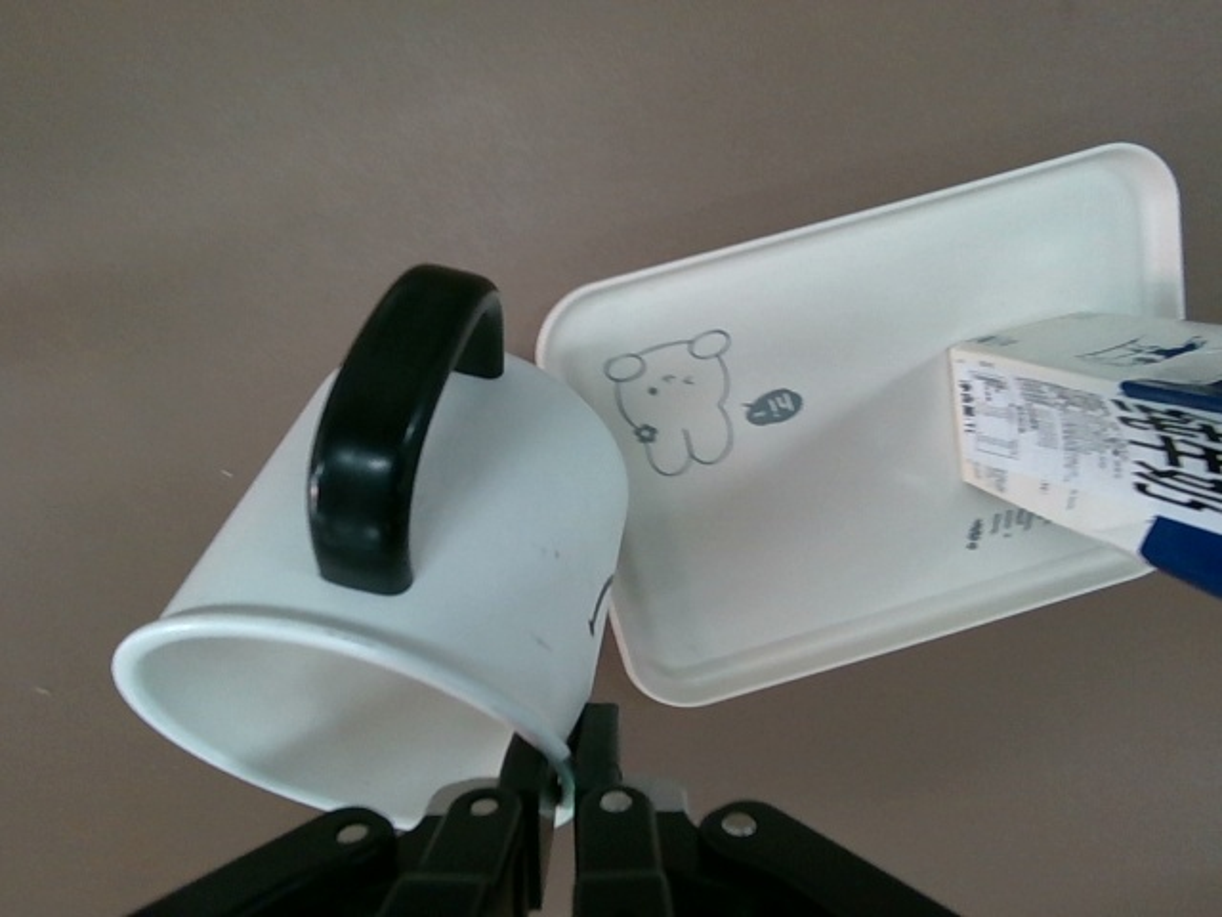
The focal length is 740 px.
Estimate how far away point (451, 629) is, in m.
0.122
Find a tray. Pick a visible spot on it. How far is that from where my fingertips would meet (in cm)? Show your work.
Where the fingertips would meet: pixel (570, 746), depth ≈ 16.4 cm
Tray: pixel (766, 377), depth ≈ 35.0 cm
Ahead = object depth - fingertip depth = 35.0 - 16.4 = 18.6 cm
Right of the fingertips ≈ 8.1 cm
Down from the fingertips ≈ -10.5 cm
Total distance = sqrt(ahead^2 + right^2 + down^2) = sqrt(18.6^2 + 8.1^2 + (-10.5)^2) = 22.8 cm
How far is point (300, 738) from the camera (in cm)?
17.4
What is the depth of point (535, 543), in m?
0.142
